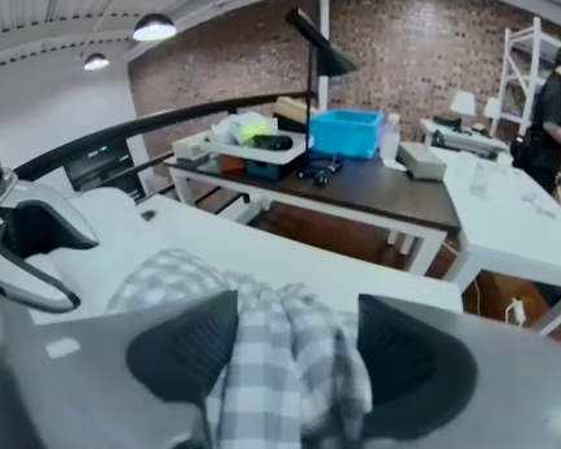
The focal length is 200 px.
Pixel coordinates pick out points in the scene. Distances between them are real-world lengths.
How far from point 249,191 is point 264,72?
8.959ft

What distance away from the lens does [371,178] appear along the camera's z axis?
0.596 meters

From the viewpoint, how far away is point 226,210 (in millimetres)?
1651

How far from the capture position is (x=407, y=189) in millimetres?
519

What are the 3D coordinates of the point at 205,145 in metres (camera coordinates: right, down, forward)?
(-0.277, -0.281, 0.657)

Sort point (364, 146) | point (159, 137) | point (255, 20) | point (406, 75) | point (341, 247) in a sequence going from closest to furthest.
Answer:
1. point (364, 146)
2. point (341, 247)
3. point (406, 75)
4. point (255, 20)
5. point (159, 137)

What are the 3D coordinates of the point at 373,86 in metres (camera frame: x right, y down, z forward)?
(1.110, -1.628, 1.848)

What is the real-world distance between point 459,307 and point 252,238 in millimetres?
384

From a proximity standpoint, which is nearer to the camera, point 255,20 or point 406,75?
point 406,75

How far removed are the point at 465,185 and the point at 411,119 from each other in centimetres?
197.1

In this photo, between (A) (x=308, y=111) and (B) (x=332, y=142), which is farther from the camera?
(B) (x=332, y=142)

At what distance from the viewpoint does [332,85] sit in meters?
2.083

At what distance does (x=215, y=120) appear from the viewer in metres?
3.364

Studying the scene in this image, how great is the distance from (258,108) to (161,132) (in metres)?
3.348

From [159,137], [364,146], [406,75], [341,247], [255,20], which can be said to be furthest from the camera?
[159,137]

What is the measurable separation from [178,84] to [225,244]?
4639 millimetres

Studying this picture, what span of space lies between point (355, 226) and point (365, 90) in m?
1.731

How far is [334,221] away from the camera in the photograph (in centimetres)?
159.8

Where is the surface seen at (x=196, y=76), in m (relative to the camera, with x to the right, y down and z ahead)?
(-1.665, -2.767, 2.983)

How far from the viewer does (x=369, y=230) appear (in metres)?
1.470

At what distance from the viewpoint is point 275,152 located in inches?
22.24

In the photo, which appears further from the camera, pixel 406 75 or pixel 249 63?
pixel 249 63

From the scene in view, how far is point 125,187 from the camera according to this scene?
202.90 inches
